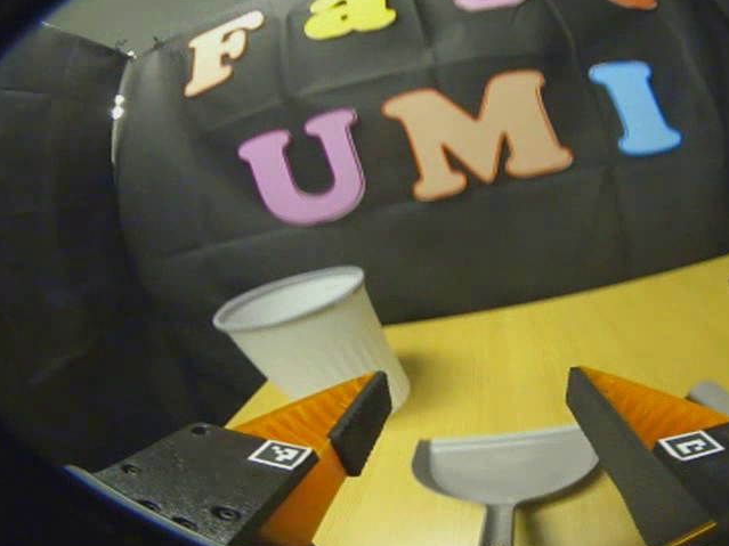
What's the z-distance of the spot at pixel <577, 131> from the camera? A rough figure will do.
53 centimetres

What is the distance between the camera and the spot at pixel <220, 222>? A rough figure will do.
79 centimetres

Compute the norm of the vector from the spot at pixel <577, 131> to the spot at pixel <516, 79>. A rough figure will do.
16 centimetres

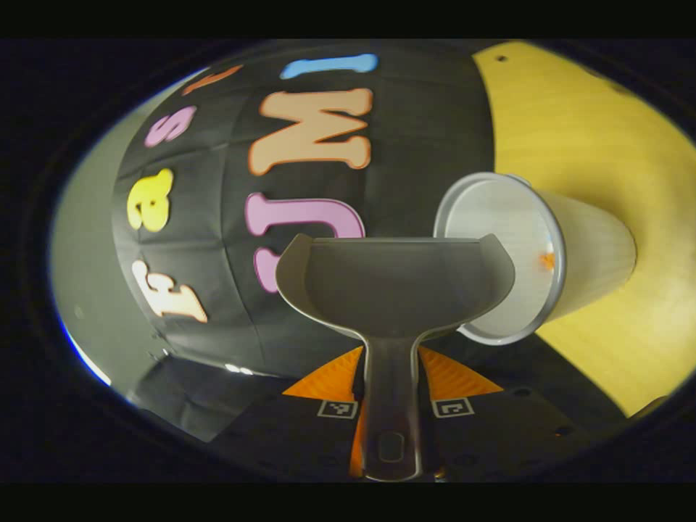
What's the z-distance of the spot at pixel <495, 408> from the camera? A rough figure will do.
5 centimetres

What is the distance between the camera and the spot at pixel <530, 399>? A rough figure will do.
5 centimetres

Compute the norm of the vector from the spot at pixel <530, 399> to the spot at pixel <317, 417>. A rough figure will do.
8 centimetres

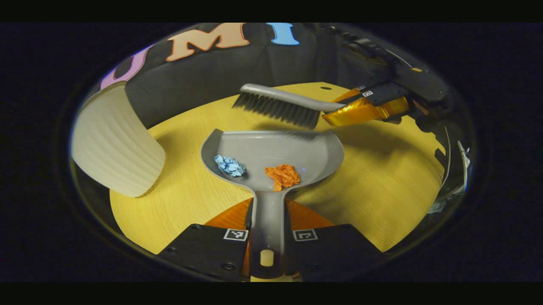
What's the z-distance of the spot at pixel <239, 224> from the camera? A rough figure will do.
9 centimetres

What is the distance between the camera and the spot at pixel <288, 239>? A rough figure will do.
7 centimetres

Compute the norm of the vector from the spot at pixel <289, 226> to the spot at pixel <333, 244>. A rough figure will do.
4 centimetres

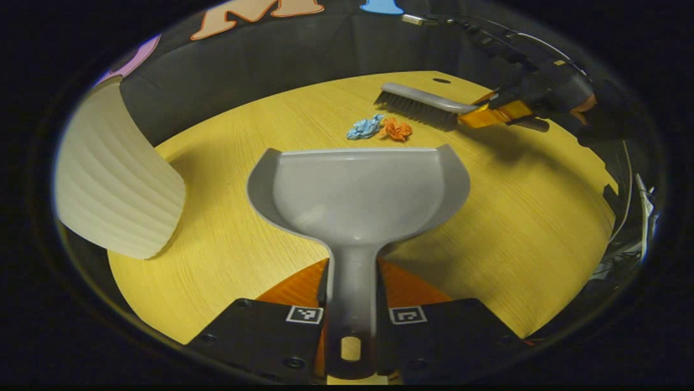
What's the z-distance of the spot at pixel <337, 275> from the camera? A rough figure will do.
12 centimetres

What is the distance between the camera and the spot at pixel <361, 313>? A rough figure will do.
10 centimetres

Compute the norm of the vector from the spot at pixel <337, 275> to the spot at pixel <400, 304>. A rough figure will do.
5 centimetres

